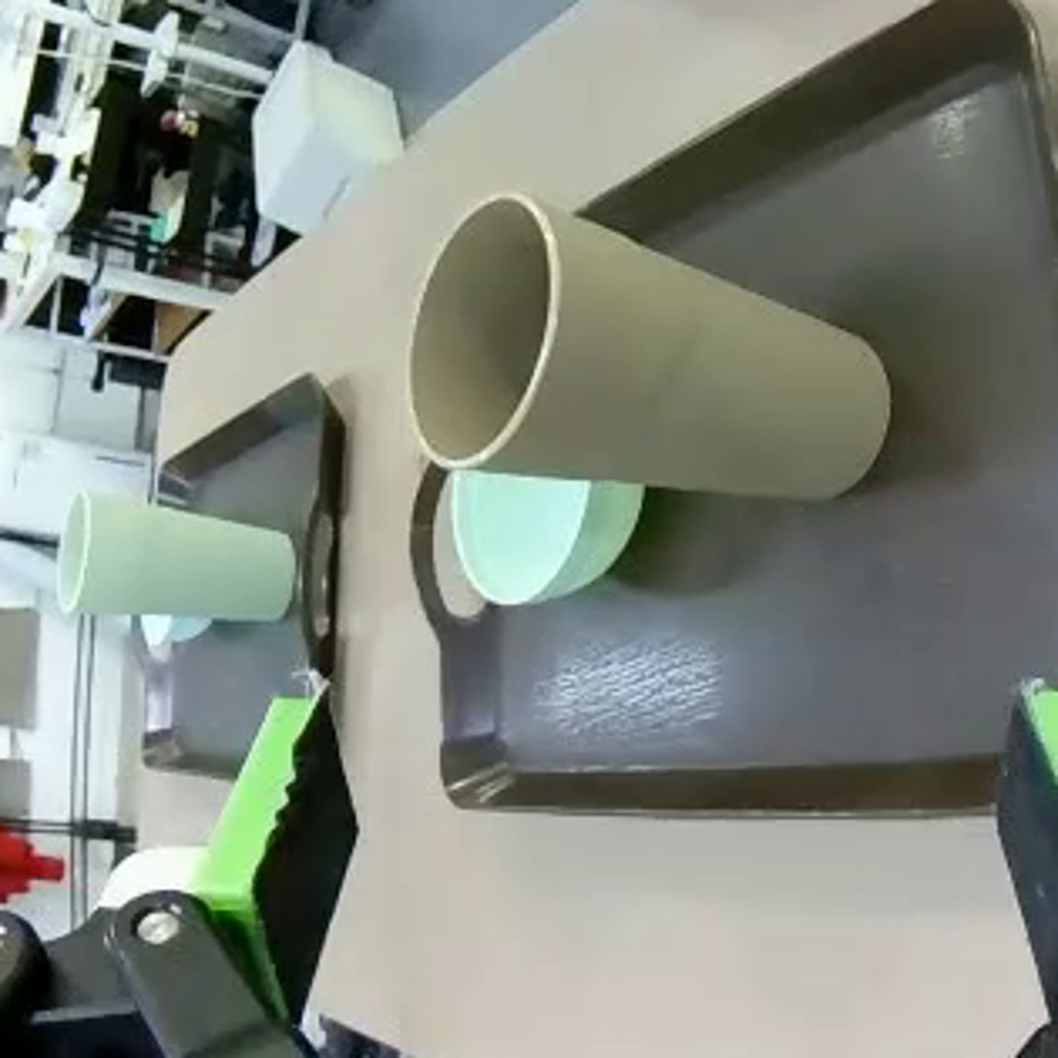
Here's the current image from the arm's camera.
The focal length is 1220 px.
Which lies at a shorter distance from the camera: the tan cup or the bowl at (542, 539)? Tell me briefly.
The tan cup.

How wide does the tan cup measure? Measure in meters. Answer in a sentence.
It measures about 0.069 metres.

Estimate the camera's range to the dark tray at (780, 656). Measure in meters. Answer in a sentence.
I'd estimate 0.462 metres.

Work out how long the tan cup is. Measure in meters. Tell me briefly.
About 0.165 metres, I think.

